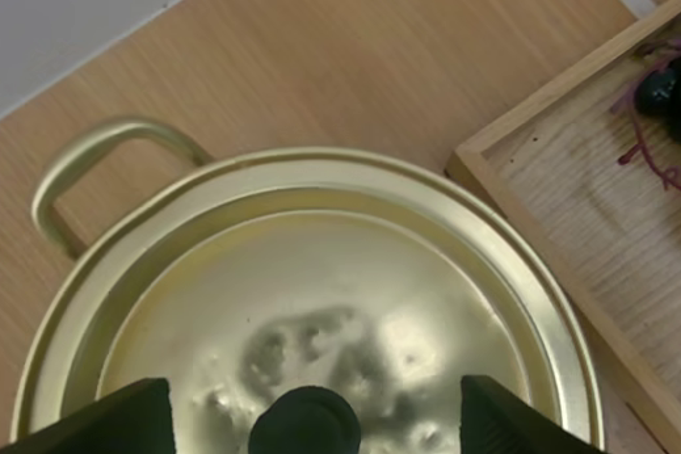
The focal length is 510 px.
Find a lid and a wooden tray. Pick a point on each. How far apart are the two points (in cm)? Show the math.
Lid: at (341, 270), depth ≈ 15.9 cm
Wooden tray: at (665, 273), depth ≈ 22.0 cm
Gap in the image plane ≈ 13.7 cm
Depth gap = 22.0 − 15.9 = 6.1 cm
Distance = √(gap in the image plane² + depth gap²) = √(13.7² + 6.1²) = 15.0 cm
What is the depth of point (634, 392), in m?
0.207
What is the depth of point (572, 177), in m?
0.228
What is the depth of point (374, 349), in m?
0.151
